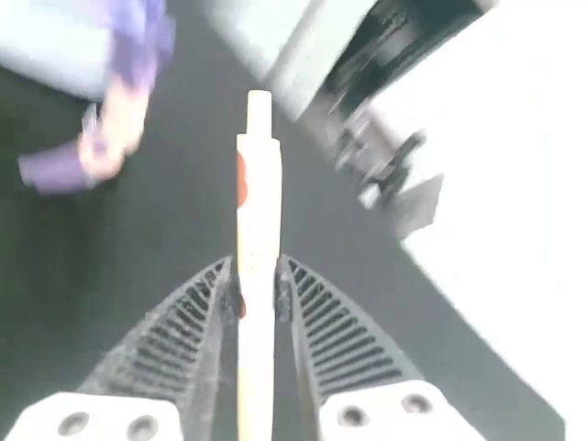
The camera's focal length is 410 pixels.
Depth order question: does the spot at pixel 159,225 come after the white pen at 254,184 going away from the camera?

yes

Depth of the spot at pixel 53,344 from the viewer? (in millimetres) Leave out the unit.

226

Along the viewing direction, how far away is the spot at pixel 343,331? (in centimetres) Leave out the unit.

10.4

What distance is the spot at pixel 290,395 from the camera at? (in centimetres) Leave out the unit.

29.3

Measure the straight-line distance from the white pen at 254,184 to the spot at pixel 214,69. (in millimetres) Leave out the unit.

276

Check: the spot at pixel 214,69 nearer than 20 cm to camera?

no

